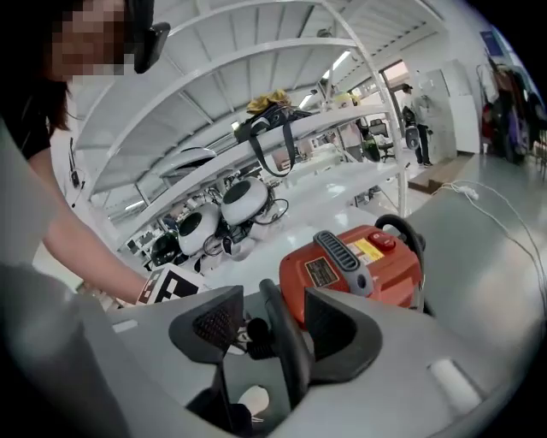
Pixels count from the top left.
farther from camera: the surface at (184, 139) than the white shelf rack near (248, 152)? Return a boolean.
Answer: True
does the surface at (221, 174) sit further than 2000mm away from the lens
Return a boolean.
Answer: False
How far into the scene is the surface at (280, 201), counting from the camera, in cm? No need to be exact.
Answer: 76
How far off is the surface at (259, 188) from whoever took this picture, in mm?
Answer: 656
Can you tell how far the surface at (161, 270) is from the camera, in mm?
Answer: 126
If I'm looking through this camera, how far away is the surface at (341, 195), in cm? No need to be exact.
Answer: 60
